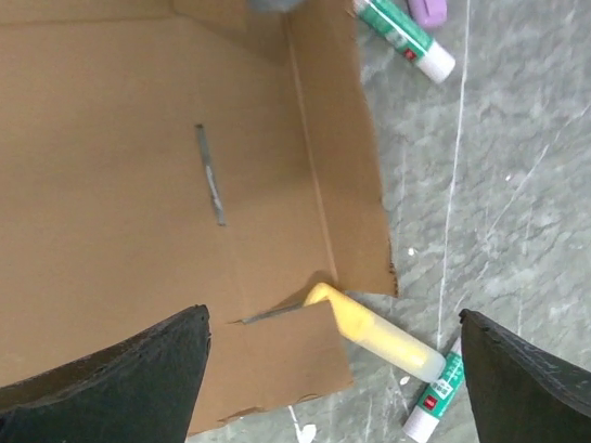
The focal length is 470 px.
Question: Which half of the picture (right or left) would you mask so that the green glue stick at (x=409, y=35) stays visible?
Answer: left

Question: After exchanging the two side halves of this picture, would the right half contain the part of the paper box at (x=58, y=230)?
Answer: yes

